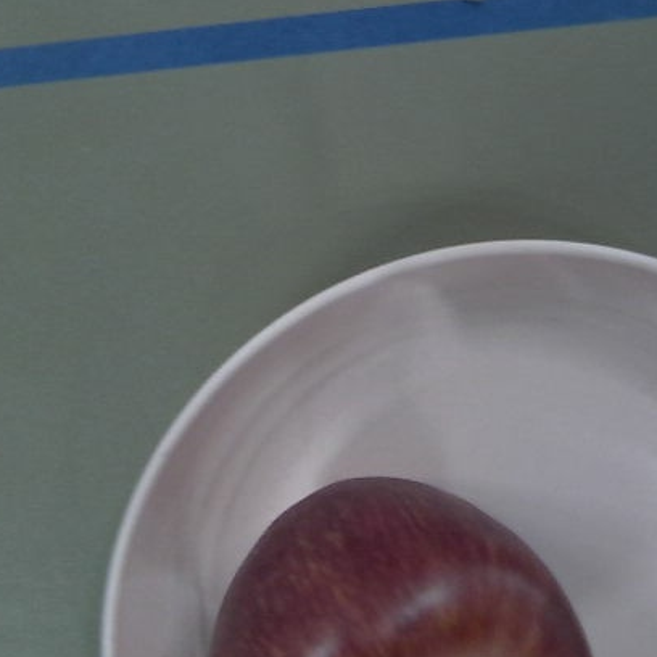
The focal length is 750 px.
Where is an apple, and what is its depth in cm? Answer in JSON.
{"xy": [380, 570], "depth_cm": 14.9}
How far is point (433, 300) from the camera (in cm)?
18.0
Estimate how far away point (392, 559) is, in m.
0.150
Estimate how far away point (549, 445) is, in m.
0.196
